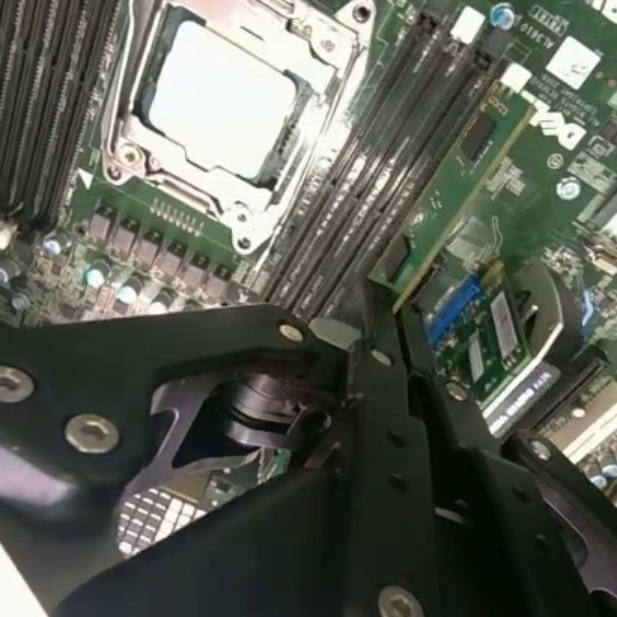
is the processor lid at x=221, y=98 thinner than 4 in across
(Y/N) Y
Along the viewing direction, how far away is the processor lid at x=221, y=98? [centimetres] 20.3 cm
